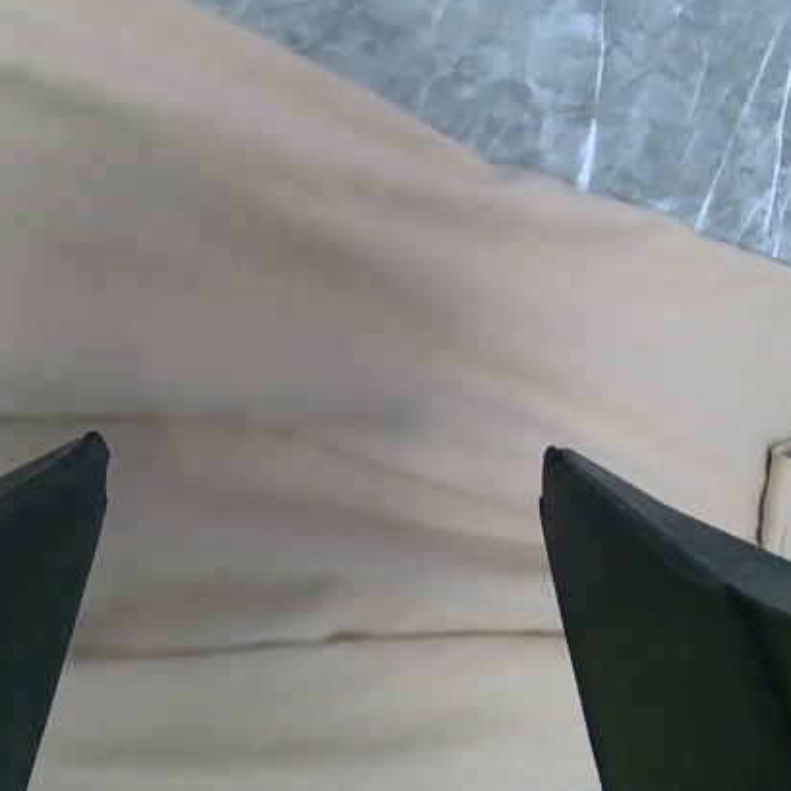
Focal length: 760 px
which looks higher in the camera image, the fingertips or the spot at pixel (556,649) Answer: the fingertips
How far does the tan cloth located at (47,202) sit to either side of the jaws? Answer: left 6.8 centimeters
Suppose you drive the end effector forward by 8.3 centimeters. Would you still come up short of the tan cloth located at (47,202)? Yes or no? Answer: no
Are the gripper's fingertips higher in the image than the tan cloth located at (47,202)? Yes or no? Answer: no
